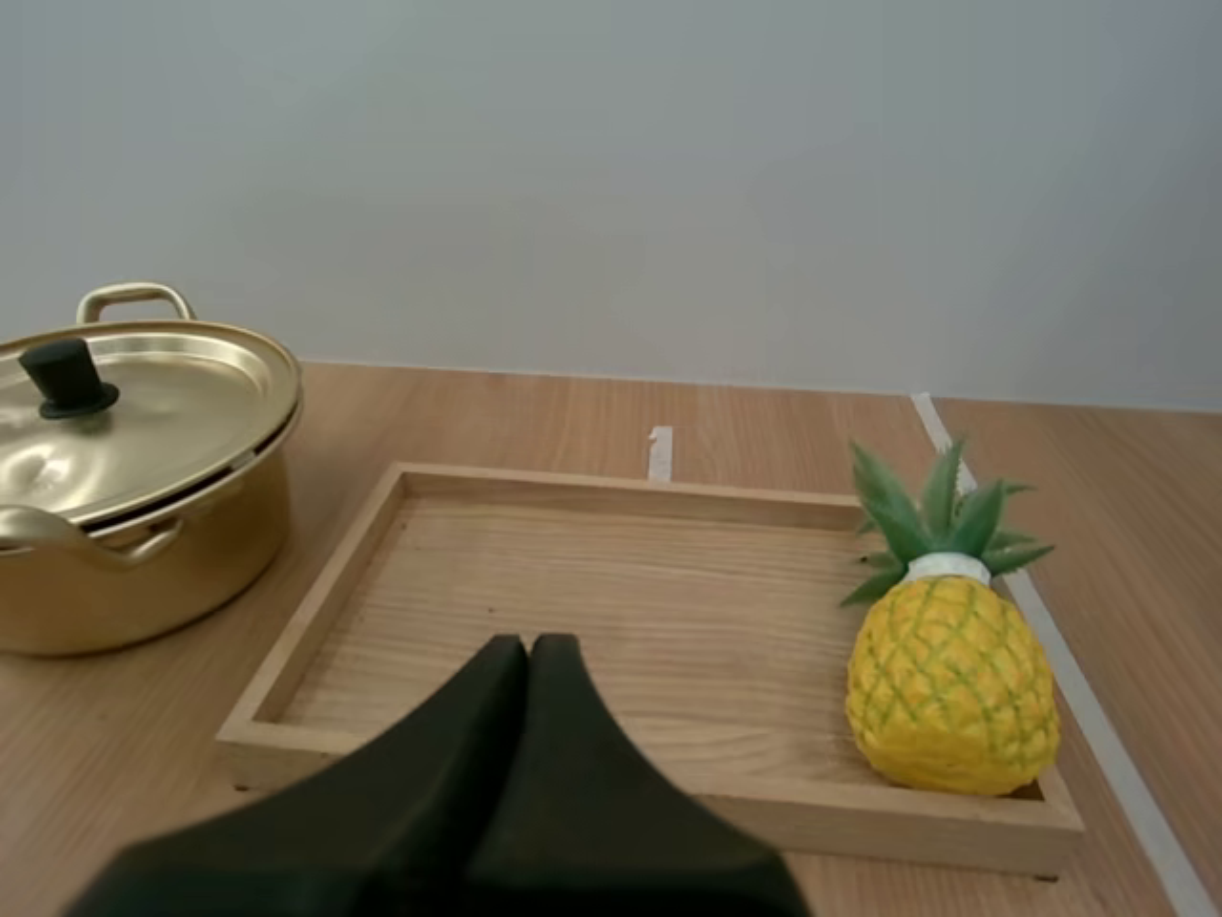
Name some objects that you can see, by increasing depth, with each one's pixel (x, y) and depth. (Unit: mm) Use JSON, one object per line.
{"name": "yellow toy pineapple", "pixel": [949, 688], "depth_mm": 206}
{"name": "gold pot with lid", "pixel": [144, 488], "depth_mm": 255}
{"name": "wooden tray", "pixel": [711, 625], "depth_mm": 296}

